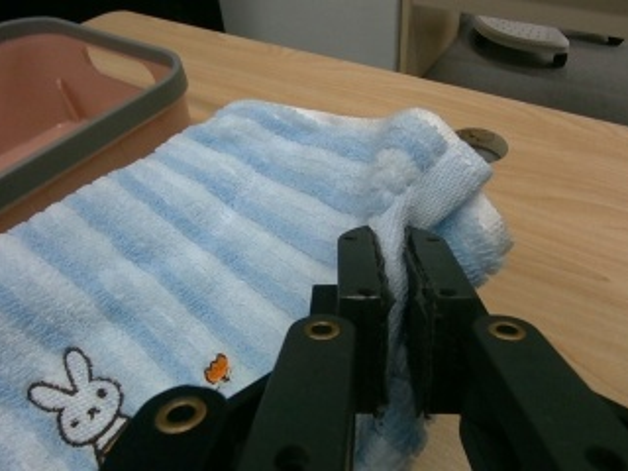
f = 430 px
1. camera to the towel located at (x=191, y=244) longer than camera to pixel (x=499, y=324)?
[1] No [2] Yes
2
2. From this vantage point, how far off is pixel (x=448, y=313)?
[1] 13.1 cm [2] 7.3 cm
2
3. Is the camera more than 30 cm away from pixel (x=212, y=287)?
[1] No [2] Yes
1
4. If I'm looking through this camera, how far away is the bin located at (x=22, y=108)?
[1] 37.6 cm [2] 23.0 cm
1
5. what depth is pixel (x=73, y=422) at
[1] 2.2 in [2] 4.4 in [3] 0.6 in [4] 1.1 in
2
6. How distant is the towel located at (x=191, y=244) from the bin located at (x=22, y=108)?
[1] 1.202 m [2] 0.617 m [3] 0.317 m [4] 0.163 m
3
